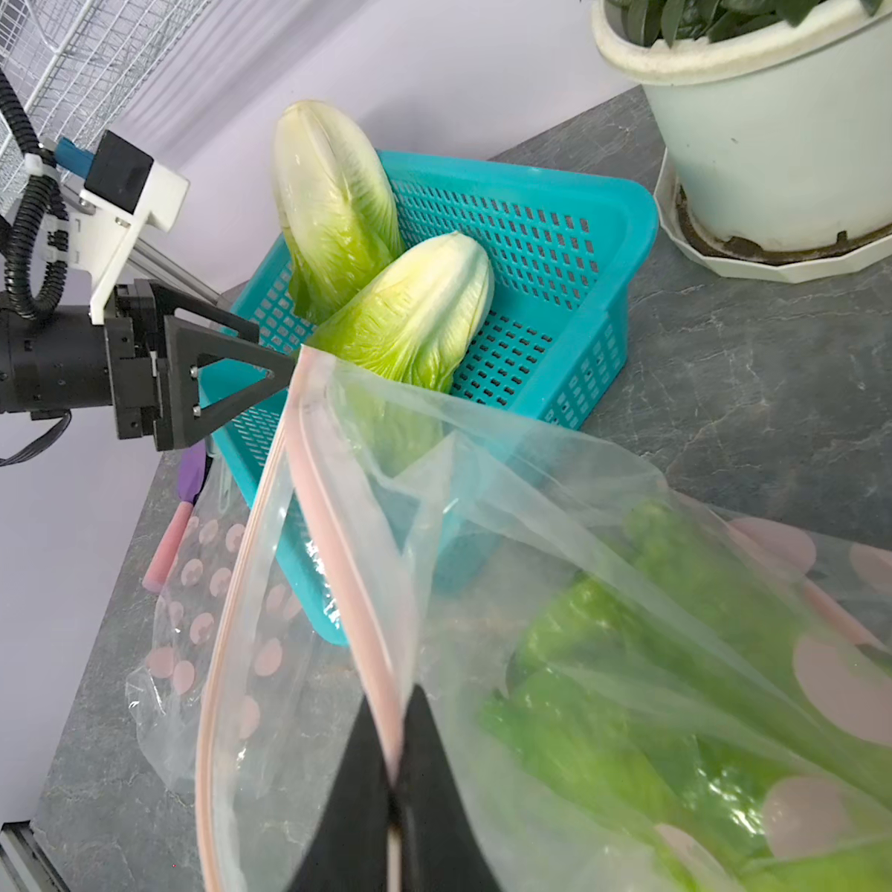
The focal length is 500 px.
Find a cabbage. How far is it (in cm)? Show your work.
Location: (332, 183)
Edge pixels: (279, 217), (393, 200)
Apparent size = sqrt((393 - 279)^2 + (217 - 200)^2) = 115 px
True size: about 9.6 cm
Depth = focal length * true size / apparent size = 500 * 9.6 / 115 = 41.7 cm
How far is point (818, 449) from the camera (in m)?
0.245
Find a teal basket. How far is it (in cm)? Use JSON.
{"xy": [565, 230], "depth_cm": 29.0}
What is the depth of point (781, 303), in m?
0.280
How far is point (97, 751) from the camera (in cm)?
54.4
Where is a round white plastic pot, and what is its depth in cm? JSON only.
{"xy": [823, 122], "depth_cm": 20.5}
